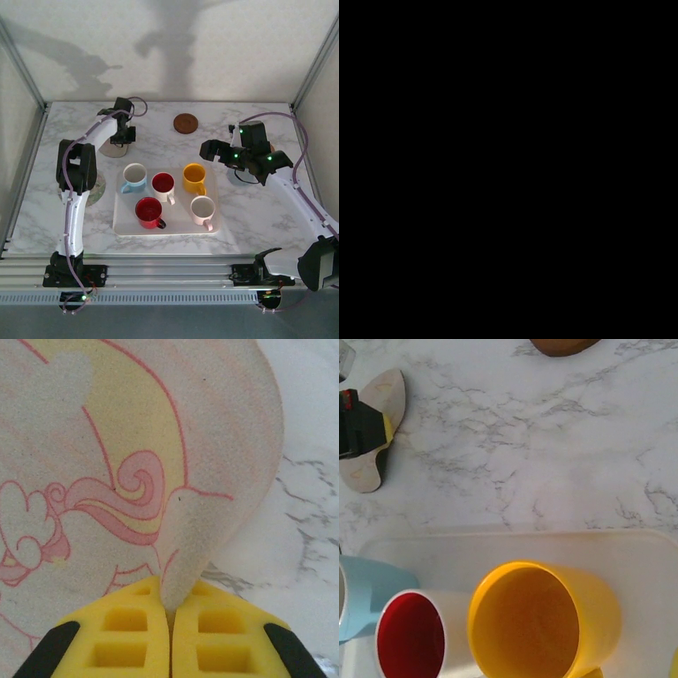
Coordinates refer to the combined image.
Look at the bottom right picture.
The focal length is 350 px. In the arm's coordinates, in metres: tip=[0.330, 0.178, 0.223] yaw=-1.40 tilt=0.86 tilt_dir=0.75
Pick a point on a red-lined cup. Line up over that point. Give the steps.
Red-lined cup: pixel (413, 653)
Spot straight below the gripper: (645, 634)
Error right in the image ≈ -0.200 m
Error up in the image ≈ -0.020 m
Image right, in the arm's axes = (cos(yaw), sin(yaw)) = (cos(-1.40), sin(-1.40)) = (0.170, -0.985)
Image up, in the arm's axes = (-sin(yaw), cos(yaw)) = (0.985, 0.170)
Move = error right * image right + error up * image up = -0.200 * (0.170, -0.985) + (-0.020) * (0.985, 0.170) = (-0.054, 0.194) m
Goal = tip + move = (0.330, 0.178) + (-0.054, 0.194) = (0.276, 0.372) m
Length of the move = sqrt((-0.054)^2 + 0.194^2) = 0.201 m
Lined up before the move (within 0.02 m)? 0.201 >= 0.02, so no
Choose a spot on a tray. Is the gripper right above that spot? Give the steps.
Tray: pixel (656, 570)
Spot straight below the gripper: (645, 634)
Error right in the image ≈ 0.012 m
Error up in the image ≈ 0.048 m
Image right, in the arm's axes = (cos(yaw), sin(yaw)) = (cos(-1.40), sin(-1.40)) = (0.170, -0.985)
Image up, in the arm's axes = (-sin(yaw), cos(yaw)) = (0.985, 0.170)
Move = error right * image right + error up * image up = 0.012 * (0.170, -0.985) + 0.048 * (0.985, 0.170) = (0.049, -0.004) m
Goal = tip + move = (0.330, 0.178) + (0.049, -0.004) = (0.379, 0.174) m
Length of the move = sqrt(0.049^2 + (-0.004)^2) = 0.049 m
Lined up (within 0.02 m)? 0.049 >= 0.02, so no
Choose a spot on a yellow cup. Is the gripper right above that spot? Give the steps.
Yellow cup: pixel (523, 627)
Spot straight below the gripper: (645, 634)
Error right in the image ≈ -0.089 m
Error up in the image ≈ 0.005 m
Image right, in the arm's axes = (cos(yaw), sin(yaw)) = (cos(-1.40), sin(-1.40)) = (0.170, -0.985)
Image up, in the arm's axes = (-sin(yaw), cos(yaw)) = (0.985, 0.170)
Move = error right * image right + error up * image up = -0.089 * (0.170, -0.985) + 0.005 * (0.985, 0.170) = (-0.010, 0.089) m
Goal = tip + move = (0.330, 0.178) + (-0.010, 0.089) = (0.320, 0.267) m
Length of the move = sqrt((-0.010)^2 + 0.089^2) = 0.090 m
Lined up (within 0.02 m)? 0.090 >= 0.02, so no
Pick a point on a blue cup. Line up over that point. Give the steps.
Blue cup: pixel (347, 596)
Spot straight below the gripper: (645, 634)
Error right in the image ≈ -0.220 m
Error up in the image ≈ 0.030 m
Image right, in the arm's axes = (cos(yaw), sin(yaw)) = (cos(-1.40), sin(-1.40)) = (0.170, -0.985)
Image up, in the arm's axes = (-sin(yaw), cos(yaw)) = (0.985, 0.170)
Move = error right * image right + error up * image up = -0.220 * (0.170, -0.985) + 0.030 * (0.985, 0.170) = (-0.008, 0.222) m
Goal = tip + move = (0.330, 0.178) + (-0.008, 0.222) = (0.322, 0.400) m
Length of the move = sqrt((-0.008)^2 + 0.222^2) = 0.222 m
Lined up before the move (within 0.02 m)? 0.222 >= 0.02, so no
